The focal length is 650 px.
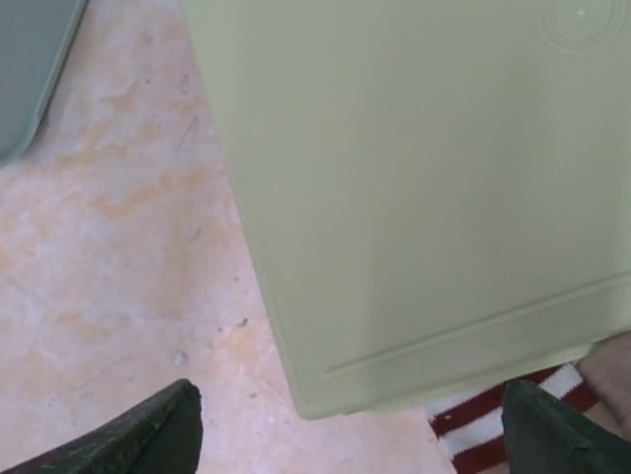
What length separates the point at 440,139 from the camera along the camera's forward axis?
213 millimetres

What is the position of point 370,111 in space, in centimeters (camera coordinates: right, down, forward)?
(1.9, -4.2, 22.5)

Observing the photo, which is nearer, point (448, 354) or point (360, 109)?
point (448, 354)

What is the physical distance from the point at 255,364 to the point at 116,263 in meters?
0.103

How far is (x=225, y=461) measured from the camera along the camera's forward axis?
33.1 cm

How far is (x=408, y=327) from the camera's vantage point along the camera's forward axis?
0.211m

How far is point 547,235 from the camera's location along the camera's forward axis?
0.195 meters

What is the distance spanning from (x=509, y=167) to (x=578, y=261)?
3.7cm

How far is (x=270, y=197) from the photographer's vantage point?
9.38 inches

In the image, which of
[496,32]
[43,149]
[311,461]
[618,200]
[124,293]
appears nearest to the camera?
[618,200]

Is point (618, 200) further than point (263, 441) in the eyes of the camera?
No

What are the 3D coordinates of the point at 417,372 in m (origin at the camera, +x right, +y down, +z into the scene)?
(0.033, 0.045, 0.208)

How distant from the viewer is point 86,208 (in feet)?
1.257

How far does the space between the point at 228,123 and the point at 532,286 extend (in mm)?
126

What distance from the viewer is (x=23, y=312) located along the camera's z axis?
39.7 cm

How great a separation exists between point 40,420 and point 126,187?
0.148 meters

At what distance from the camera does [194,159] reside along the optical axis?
35.5 centimetres

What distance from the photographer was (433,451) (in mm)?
286

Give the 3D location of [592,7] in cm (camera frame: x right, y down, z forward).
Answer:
(8.4, -7.0, 19.7)

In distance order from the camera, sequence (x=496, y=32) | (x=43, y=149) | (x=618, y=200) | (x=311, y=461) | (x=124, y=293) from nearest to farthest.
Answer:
(x=618, y=200) → (x=496, y=32) → (x=311, y=461) → (x=124, y=293) → (x=43, y=149)

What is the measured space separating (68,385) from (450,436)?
0.226 meters

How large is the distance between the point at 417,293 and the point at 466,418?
9.7 cm
